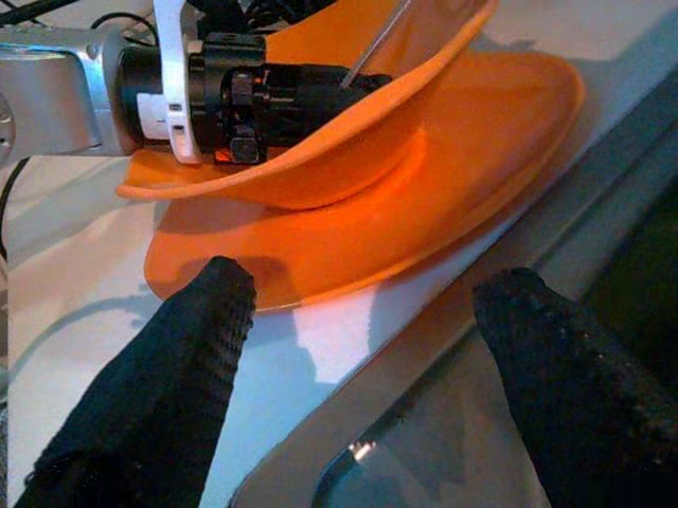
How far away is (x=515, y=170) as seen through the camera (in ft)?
0.584

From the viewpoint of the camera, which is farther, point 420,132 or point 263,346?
point 420,132

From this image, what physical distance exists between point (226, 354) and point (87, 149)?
0.537 ft

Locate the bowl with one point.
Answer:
(423, 159)

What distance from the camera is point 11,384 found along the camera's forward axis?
9.32 inches

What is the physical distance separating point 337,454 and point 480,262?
0.267 ft

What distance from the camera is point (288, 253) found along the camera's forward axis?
20.1 centimetres

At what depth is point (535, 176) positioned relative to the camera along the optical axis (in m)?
0.172

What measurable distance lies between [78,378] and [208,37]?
0.179 meters

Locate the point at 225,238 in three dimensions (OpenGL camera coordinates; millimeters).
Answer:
(-59, 4, -222)

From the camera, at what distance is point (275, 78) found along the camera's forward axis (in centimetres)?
19.3

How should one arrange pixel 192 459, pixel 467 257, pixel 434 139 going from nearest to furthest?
pixel 192 459
pixel 467 257
pixel 434 139

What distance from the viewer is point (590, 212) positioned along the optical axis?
157mm

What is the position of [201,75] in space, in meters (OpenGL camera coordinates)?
(-0.060, 0.075, -0.187)

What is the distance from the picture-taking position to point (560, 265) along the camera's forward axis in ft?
0.480

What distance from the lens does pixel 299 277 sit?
0.615 feet

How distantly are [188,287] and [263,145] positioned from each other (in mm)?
132

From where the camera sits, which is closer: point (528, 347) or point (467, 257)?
point (528, 347)
